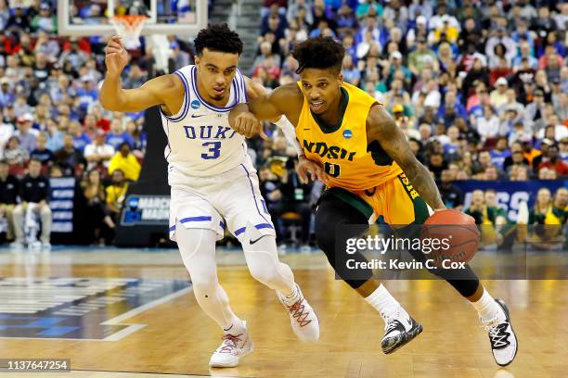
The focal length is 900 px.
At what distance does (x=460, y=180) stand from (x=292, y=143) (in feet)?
25.3

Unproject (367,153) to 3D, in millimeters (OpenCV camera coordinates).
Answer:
(500, -215, 5426)

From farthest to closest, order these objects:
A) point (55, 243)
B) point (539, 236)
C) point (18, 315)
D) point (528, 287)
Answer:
1. point (55, 243)
2. point (539, 236)
3. point (528, 287)
4. point (18, 315)

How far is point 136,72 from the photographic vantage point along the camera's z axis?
18.0 metres

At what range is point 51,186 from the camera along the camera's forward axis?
597 inches

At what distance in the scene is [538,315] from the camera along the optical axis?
772 cm

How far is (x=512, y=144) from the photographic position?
1410cm

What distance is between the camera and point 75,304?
8305 mm

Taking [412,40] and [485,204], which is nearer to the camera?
[485,204]

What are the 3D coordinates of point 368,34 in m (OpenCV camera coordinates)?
(1.67, -3.04, 17.72)

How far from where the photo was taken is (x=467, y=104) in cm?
1606

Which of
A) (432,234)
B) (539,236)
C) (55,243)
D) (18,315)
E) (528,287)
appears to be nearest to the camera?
(432,234)

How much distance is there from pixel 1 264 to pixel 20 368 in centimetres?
711

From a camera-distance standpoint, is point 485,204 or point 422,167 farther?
point 485,204

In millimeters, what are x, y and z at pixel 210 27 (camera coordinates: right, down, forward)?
(-459, -1007, 5605)

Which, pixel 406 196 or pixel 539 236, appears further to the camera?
pixel 539 236

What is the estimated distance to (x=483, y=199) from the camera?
12.8 metres

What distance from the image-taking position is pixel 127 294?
909 cm

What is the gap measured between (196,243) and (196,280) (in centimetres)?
23

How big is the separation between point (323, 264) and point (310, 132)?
6.76 meters

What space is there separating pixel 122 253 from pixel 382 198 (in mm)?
8679

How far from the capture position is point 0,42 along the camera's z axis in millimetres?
19969

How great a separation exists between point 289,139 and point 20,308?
344 cm
